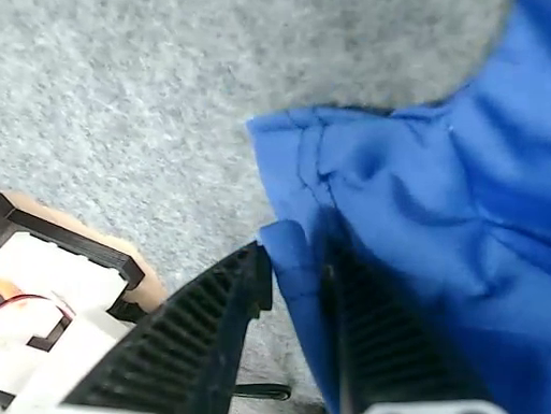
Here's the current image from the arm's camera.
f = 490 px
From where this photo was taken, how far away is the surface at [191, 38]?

11.6 centimeters.

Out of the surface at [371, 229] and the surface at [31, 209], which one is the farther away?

The surface at [31, 209], it's more distant.

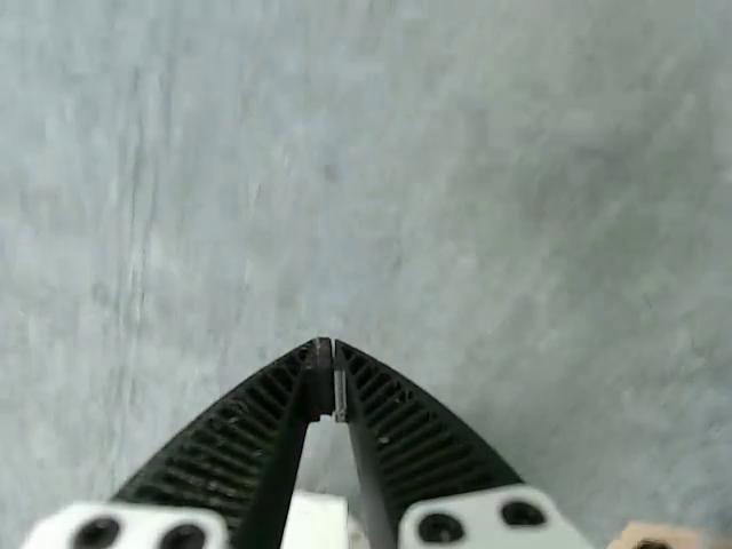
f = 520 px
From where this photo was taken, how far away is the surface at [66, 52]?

23.7 centimeters.

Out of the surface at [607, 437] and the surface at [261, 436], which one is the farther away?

The surface at [607, 437], it's more distant.

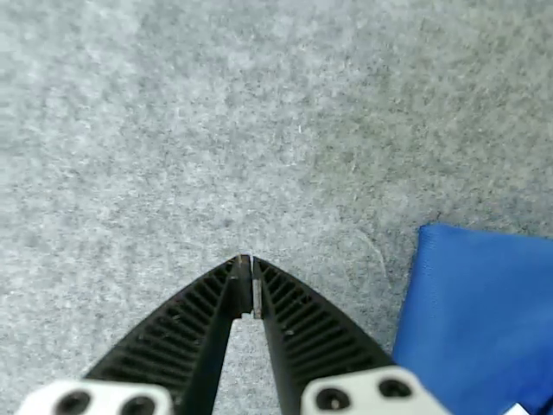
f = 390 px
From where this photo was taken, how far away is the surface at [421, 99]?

15.6 centimeters.

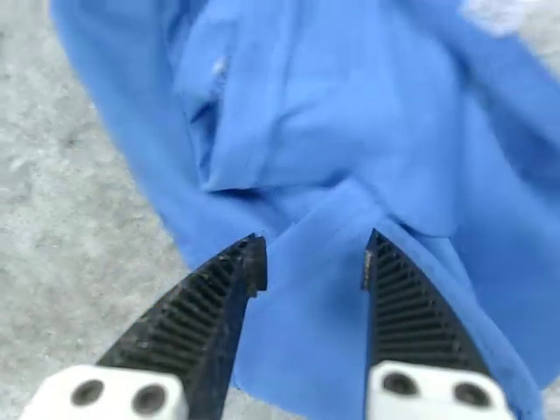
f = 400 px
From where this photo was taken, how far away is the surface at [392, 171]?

13.2 centimeters.

